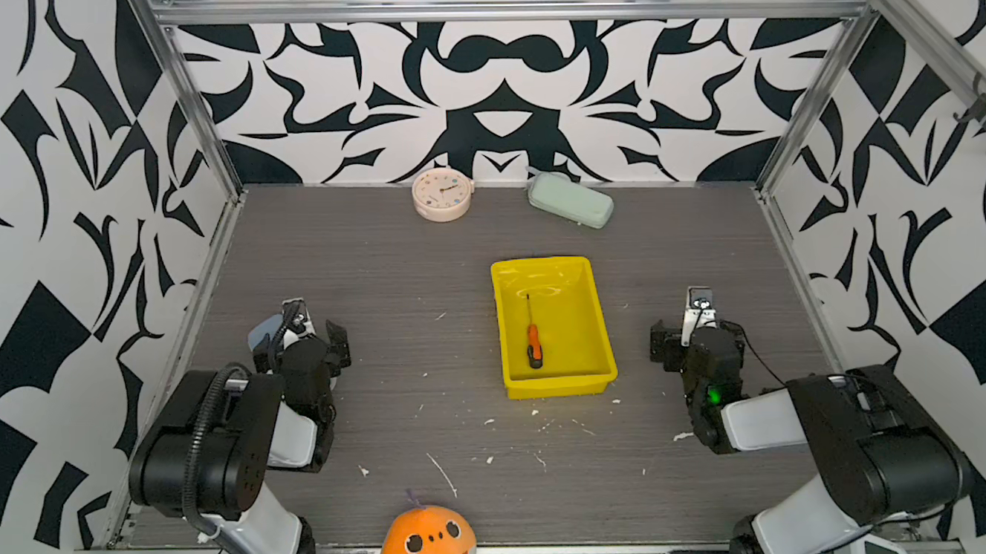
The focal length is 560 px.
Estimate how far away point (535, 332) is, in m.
0.991
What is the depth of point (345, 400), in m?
0.938
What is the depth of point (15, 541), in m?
0.719
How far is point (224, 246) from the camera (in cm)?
118.5
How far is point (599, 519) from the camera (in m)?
0.809
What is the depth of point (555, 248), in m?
1.129
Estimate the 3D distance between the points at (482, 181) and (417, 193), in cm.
16.0
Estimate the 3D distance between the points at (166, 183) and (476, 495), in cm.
78.0
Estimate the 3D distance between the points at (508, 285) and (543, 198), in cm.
23.2
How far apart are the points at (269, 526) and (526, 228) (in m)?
0.756
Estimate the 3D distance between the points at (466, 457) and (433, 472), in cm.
5.5
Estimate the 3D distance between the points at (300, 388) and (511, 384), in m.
0.317
